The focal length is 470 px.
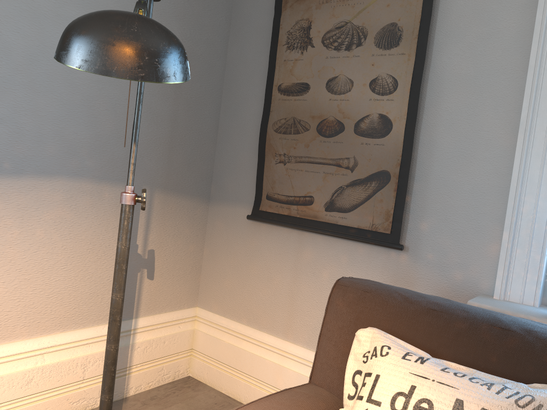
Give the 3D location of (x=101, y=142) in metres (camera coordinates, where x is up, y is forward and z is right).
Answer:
(0.25, 1.96, -0.71)

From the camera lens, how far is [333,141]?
2.02 metres

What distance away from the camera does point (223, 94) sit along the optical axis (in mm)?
2469

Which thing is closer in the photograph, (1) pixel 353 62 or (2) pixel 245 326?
(1) pixel 353 62

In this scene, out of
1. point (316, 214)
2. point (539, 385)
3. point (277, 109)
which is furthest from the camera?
point (277, 109)

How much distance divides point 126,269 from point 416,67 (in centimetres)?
130

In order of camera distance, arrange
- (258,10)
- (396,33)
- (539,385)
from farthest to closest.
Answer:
(258,10), (396,33), (539,385)

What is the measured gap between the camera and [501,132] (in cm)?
165

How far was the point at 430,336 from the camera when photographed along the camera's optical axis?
1.17 meters

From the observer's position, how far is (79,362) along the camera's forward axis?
1968 mm

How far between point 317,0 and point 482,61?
0.77 m

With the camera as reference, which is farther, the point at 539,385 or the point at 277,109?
the point at 277,109

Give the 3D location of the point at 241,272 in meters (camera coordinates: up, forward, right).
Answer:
(-0.35, 2.35, -0.16)

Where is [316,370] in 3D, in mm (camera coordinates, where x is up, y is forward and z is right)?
(-479, 1346, 122)

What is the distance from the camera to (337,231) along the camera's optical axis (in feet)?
6.54

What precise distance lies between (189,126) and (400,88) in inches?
40.6

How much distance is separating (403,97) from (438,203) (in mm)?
427

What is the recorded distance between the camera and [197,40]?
90.3 inches

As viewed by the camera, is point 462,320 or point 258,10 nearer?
point 462,320

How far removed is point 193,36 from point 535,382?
1966mm

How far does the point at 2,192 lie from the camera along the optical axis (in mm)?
1684

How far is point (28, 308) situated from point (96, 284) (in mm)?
291

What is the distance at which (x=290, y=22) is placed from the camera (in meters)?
2.16
